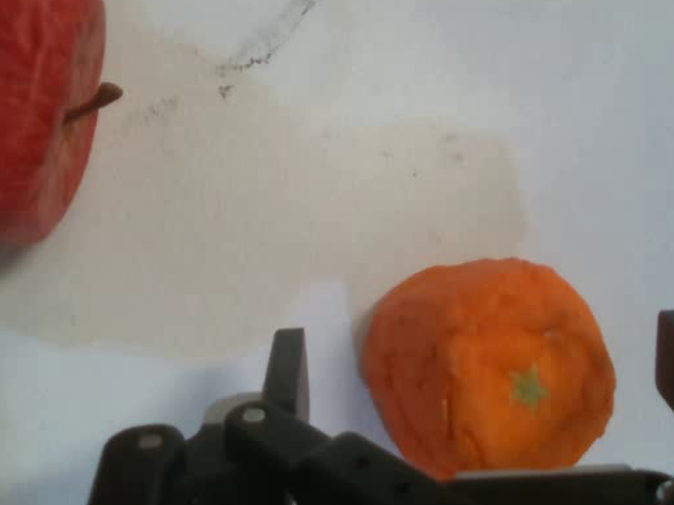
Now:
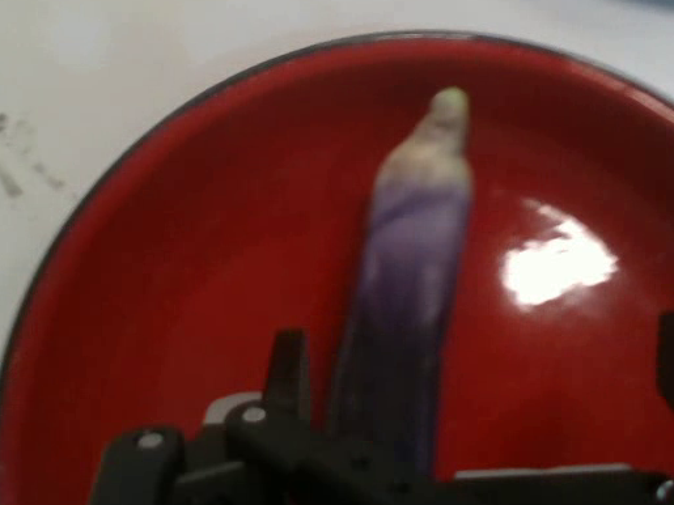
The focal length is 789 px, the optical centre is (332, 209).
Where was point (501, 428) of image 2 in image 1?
out of view
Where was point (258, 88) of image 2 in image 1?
out of view
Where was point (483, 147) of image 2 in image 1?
out of view
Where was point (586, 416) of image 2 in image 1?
out of view
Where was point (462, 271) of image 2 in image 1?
out of view
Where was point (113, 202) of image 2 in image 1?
out of view
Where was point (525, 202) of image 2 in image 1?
out of view
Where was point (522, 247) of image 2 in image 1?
out of view
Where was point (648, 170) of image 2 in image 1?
out of view
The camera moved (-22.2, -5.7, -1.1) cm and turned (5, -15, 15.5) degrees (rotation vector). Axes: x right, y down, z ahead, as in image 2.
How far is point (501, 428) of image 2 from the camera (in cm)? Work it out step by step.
In image 1: out of view, so can't triangulate
Depth ≈ 24.2 cm
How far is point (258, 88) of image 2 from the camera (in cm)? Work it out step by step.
In image 1: out of view, so can't triangulate
Depth ≈ 23.9 cm
